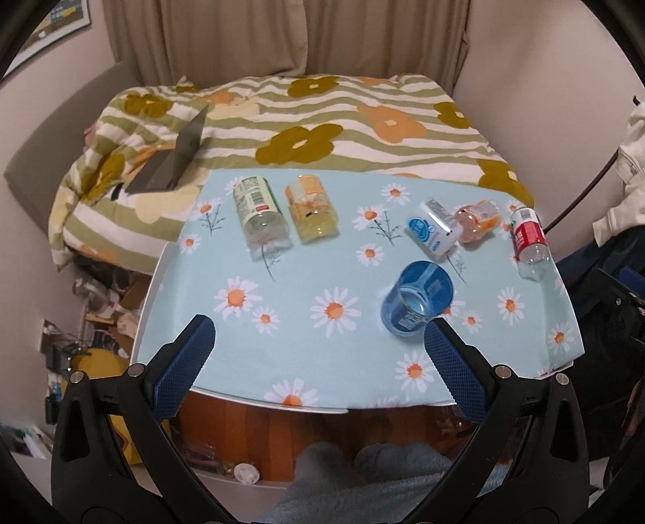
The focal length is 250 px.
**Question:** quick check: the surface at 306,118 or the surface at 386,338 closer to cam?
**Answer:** surface at 386,338

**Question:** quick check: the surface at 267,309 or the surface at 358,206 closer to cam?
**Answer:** surface at 267,309

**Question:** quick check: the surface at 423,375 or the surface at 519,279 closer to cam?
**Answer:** surface at 423,375

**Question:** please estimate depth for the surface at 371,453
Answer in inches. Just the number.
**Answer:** 23.2

